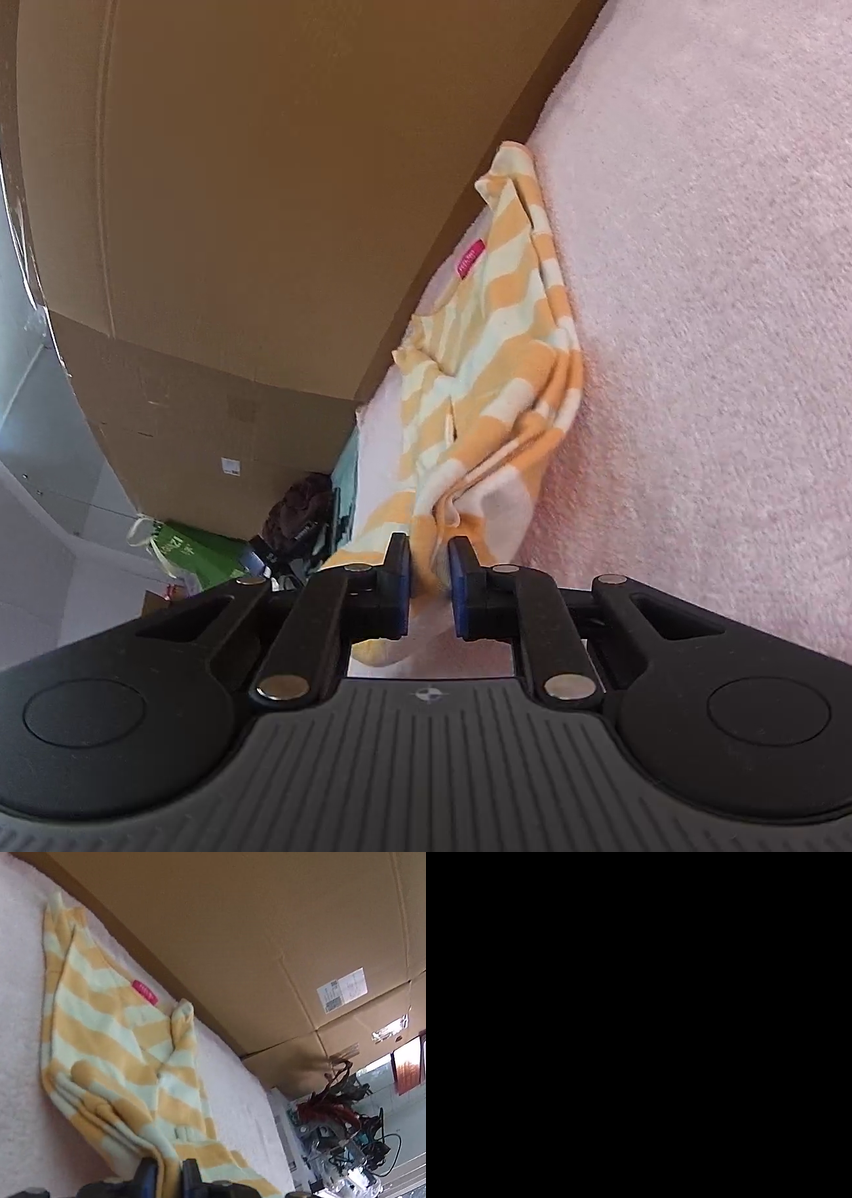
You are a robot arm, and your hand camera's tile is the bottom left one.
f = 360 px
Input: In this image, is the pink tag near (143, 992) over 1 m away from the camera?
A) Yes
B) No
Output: B)
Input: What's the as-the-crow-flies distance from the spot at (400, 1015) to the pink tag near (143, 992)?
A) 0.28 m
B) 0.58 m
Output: B)
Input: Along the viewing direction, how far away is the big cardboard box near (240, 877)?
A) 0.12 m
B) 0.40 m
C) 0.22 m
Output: B)
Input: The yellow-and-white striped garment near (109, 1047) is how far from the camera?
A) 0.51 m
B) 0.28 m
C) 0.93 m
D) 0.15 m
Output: B)
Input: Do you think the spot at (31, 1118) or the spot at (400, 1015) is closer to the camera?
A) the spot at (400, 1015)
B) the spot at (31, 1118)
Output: B)
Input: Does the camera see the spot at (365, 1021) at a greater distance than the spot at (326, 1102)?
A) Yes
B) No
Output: B)
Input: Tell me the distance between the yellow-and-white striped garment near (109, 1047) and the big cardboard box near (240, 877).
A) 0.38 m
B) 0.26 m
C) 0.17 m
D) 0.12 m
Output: B)
